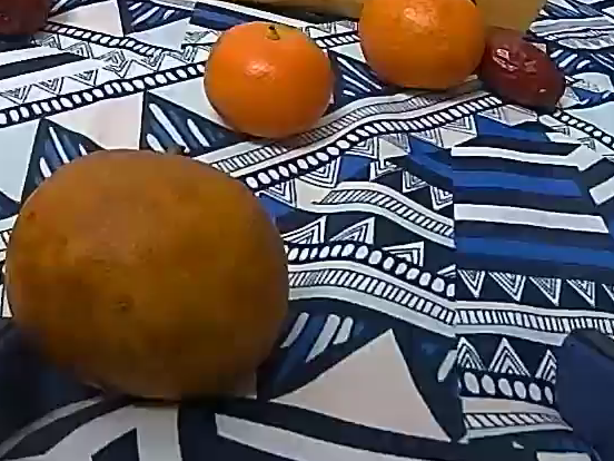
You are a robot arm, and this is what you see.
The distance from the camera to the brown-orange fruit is 12.7 centimeters.
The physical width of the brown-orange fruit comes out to 4.8 centimeters.
